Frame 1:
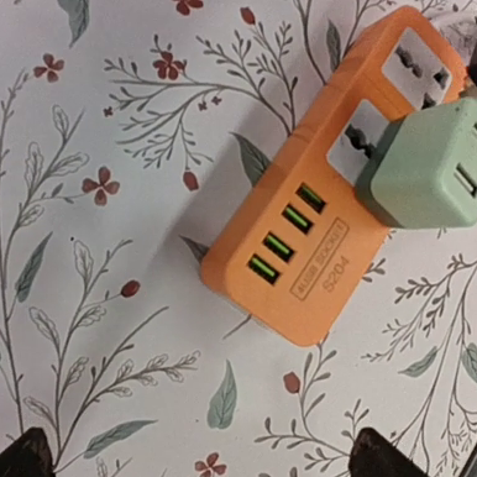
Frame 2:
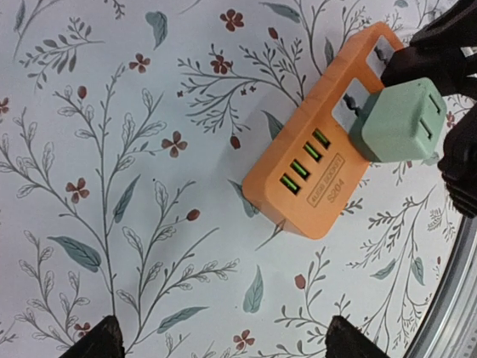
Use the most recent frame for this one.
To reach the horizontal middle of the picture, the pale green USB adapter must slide left.
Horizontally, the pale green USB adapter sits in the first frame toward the right.
